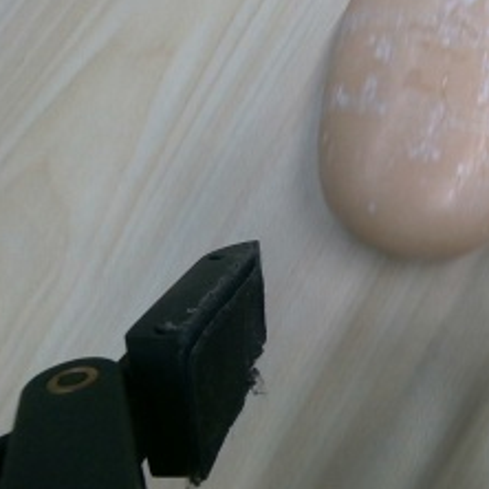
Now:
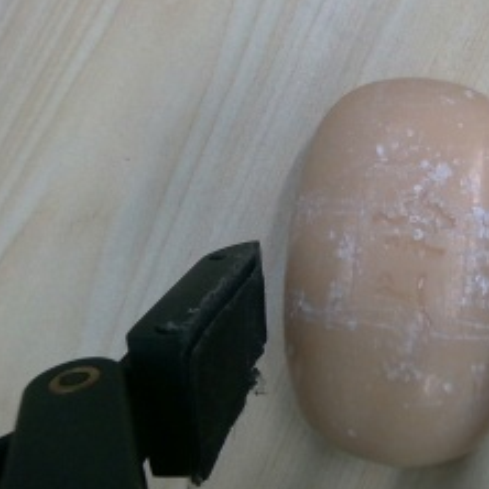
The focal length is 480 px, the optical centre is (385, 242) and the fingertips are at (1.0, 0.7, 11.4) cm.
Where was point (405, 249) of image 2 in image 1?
[433, 52]
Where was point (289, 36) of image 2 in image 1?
out of view
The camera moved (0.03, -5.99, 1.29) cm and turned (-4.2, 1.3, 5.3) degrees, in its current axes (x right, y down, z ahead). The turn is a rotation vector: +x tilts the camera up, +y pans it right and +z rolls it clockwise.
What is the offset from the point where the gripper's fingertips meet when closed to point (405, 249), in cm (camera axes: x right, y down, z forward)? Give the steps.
Same point in image 1: (433, 52)
Lens distortion: small
Corrected for the turn = (433, 52) rotated by (4.2, -1.3, -5.3) degrees = (403, 7)
Shift in y = 7 − 249 = -242 px
Pixels from centre = 7 − 242 = -235 px
Depth = (focal length × move down − pixels from centre × move ahead) / shift = (480 × (-5.99) − (-235) × 1.29) / (-242) = (-2875.2 − (-303.15)) / (-242) = -2572.05 / (-242) = 10.6 cm
Right of the camera = (x − centre x) × depth / focal length = (405 − 385) × 10.6 / 480 = 0.4 cm
Down from the camera = (y − centre y) × depth / focal length = (249 − 242) × 10.6 / 480 = 0.2 cm
Offset = (right, down, depth) − fingertips = (0.4, 0.2, 10.6) − (1.0, 0.7, 11.4) = (-0.6, -0.5, -0.8) cm
Between the fingers? yes
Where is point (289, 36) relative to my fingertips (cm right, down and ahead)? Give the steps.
Same point in image 1: out of view, so can't triangulate
Estimated depth ≈ 13.7 cm
Right of the camera = (x − centre x) × depth / focal length = (289 − 385) × 13.7 / 480 = -2.7 cm
Down from the camera = (y − centre y) × depth / focal length = (36 − 242) × 13.7 / 480 = -5.9 cm
Offset = (right, down, depth) − fingertips = (-2.7, -5.9, 13.7) − (1.0, 0.7, 11.4) = (-3.7, -6.6, 2.3) cm
Between the fingers? no
